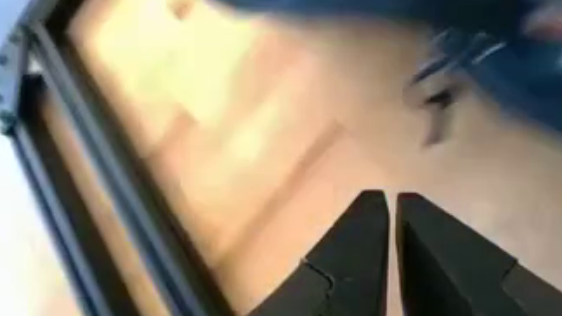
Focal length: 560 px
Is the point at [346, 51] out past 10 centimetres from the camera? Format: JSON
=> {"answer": true}
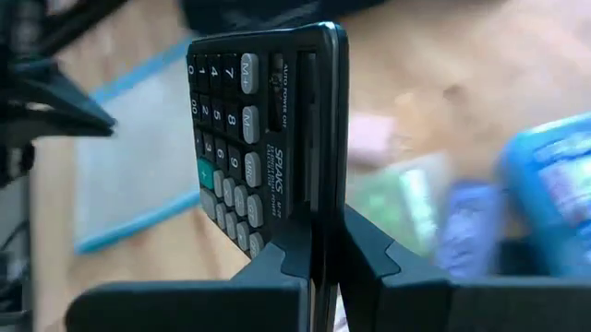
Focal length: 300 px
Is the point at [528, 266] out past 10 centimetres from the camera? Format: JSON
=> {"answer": true}
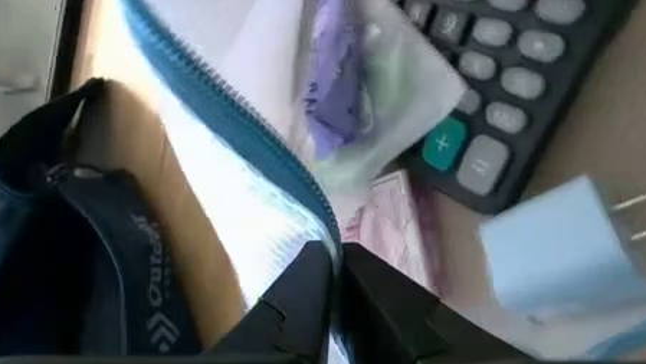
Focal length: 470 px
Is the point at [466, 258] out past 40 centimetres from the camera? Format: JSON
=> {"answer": false}
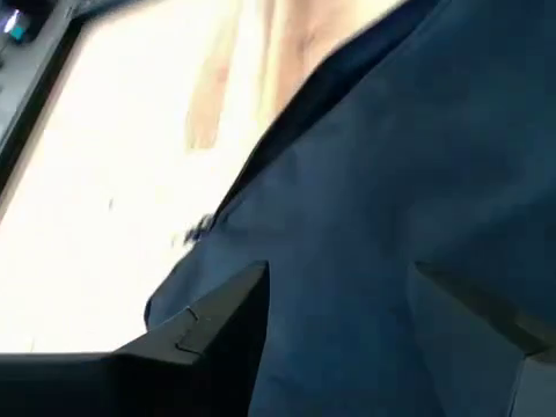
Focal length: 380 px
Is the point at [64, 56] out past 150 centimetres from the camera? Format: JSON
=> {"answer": false}
